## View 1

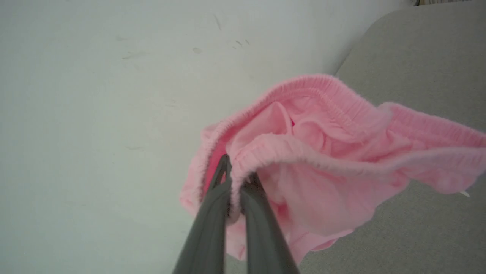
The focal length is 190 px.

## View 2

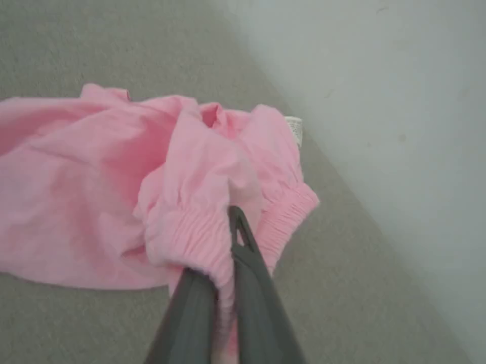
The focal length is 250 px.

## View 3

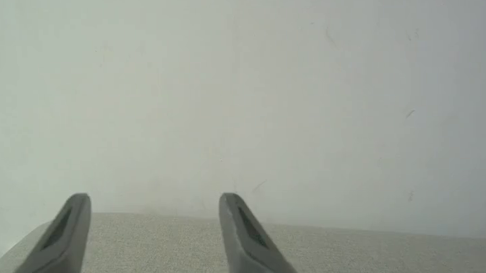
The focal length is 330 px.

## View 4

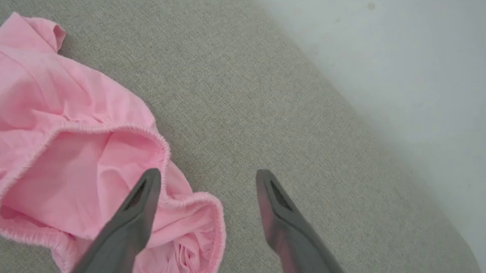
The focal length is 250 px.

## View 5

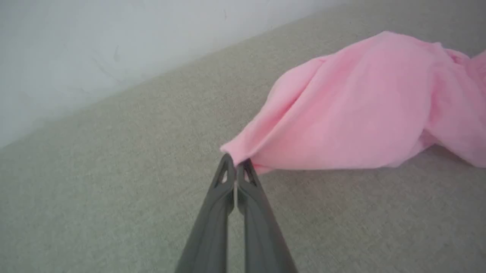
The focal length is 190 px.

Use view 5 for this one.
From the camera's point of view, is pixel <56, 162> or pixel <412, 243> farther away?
Pixel <56, 162>.
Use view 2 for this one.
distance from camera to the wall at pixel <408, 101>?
13.5 inches.
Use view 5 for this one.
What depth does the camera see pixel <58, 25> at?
10.3 inches.
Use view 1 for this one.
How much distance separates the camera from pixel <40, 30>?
8.5 inches.
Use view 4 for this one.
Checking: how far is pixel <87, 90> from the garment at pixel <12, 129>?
2.1 inches.
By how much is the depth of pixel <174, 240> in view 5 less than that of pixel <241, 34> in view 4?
5.5 inches.
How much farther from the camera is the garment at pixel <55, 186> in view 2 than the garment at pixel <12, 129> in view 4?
0.9 inches.
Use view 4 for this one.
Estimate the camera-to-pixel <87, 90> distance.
6.6 inches.
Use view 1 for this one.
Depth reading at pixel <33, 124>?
9.6 inches.
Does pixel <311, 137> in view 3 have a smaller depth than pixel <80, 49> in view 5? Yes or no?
No.
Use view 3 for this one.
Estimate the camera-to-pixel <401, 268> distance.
14.6 inches.
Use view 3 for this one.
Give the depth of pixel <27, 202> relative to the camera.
24.6 inches.
